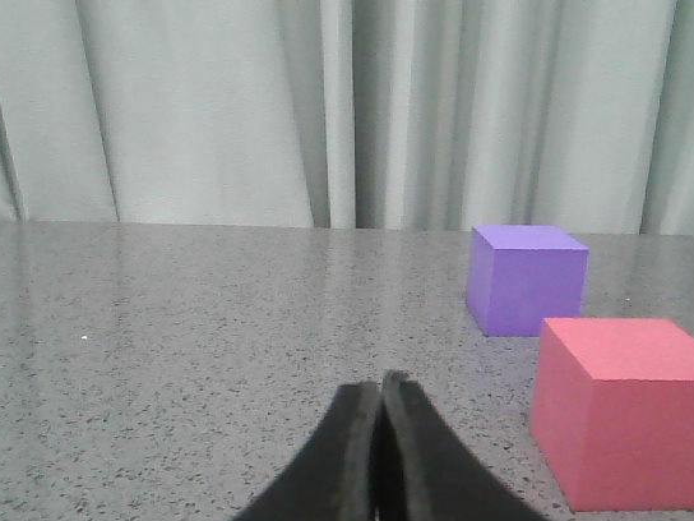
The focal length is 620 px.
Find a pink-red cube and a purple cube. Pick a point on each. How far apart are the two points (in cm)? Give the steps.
Pink-red cube: pixel (635, 415), depth ~ 23.7 cm
Purple cube: pixel (527, 268), depth ~ 39.4 cm
Gap in the image plane ~ 5.8 cm
Depth gap = 39.4 - 23.7 = 15.7 cm
Total distance = sqrt(gap in the image plane**2 + depth gap**2) = sqrt(5.8**2 + 15.7**2) = 16.7 cm
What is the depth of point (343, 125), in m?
0.628
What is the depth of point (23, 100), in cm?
59.5
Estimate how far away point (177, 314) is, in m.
0.424
